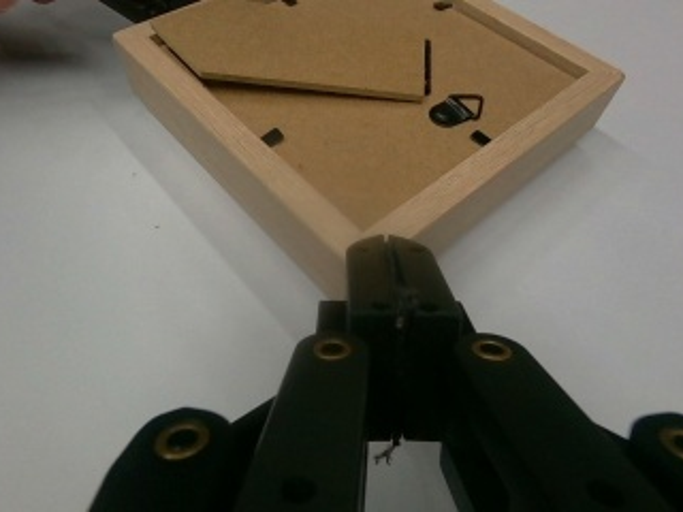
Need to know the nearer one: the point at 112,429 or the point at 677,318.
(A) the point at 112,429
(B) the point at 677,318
(A) the point at 112,429
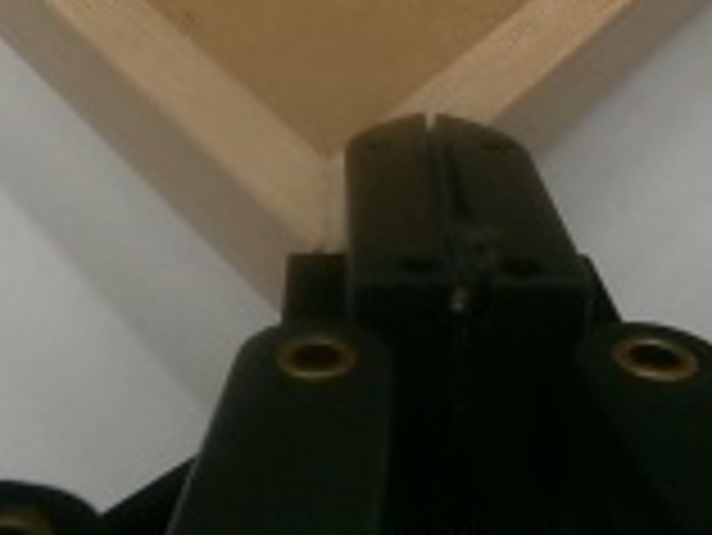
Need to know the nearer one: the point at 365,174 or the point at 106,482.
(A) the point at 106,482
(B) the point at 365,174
(B) the point at 365,174
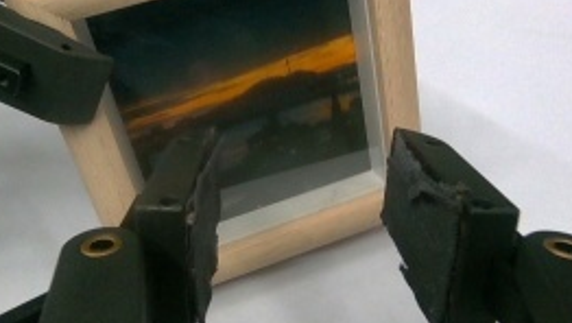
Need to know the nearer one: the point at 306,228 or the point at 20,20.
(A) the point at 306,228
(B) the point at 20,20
(B) the point at 20,20
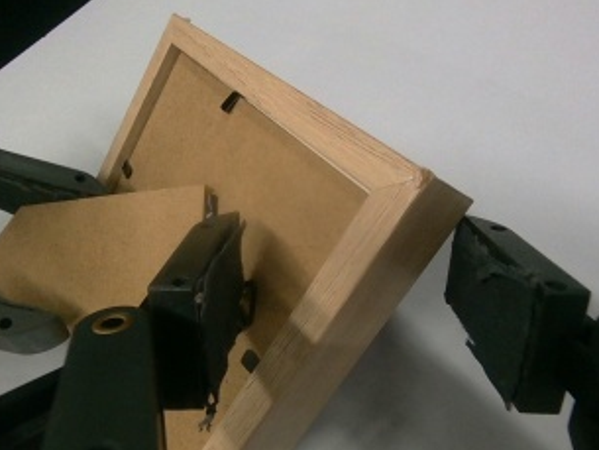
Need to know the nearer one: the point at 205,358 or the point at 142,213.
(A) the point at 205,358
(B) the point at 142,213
(A) the point at 205,358
